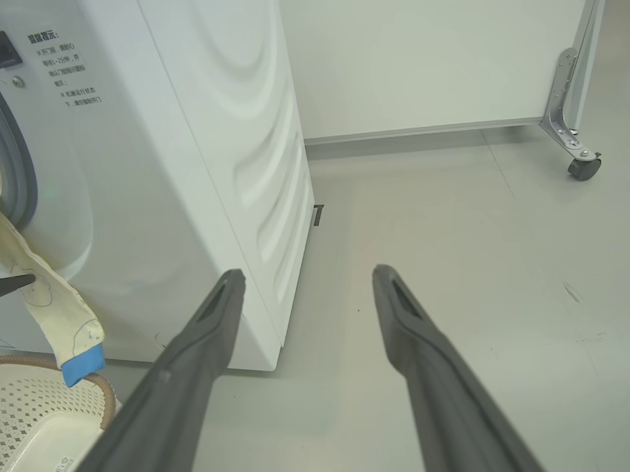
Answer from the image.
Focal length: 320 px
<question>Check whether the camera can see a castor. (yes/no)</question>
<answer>yes</answer>
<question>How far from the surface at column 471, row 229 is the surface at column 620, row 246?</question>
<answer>241 mm</answer>
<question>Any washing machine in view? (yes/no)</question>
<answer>yes</answer>
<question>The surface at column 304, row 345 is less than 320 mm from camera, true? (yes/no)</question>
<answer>no</answer>
